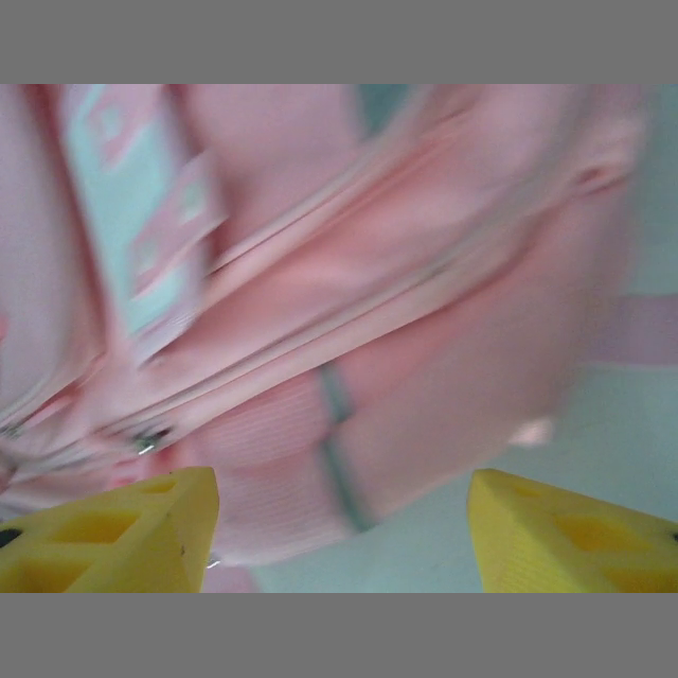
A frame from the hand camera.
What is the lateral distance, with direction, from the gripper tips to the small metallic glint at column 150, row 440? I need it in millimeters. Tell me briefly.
Roughly 84 millimeters left for the small metallic glint at column 150, row 440.
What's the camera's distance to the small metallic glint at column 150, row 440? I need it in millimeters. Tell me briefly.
About 182 millimeters from the camera.
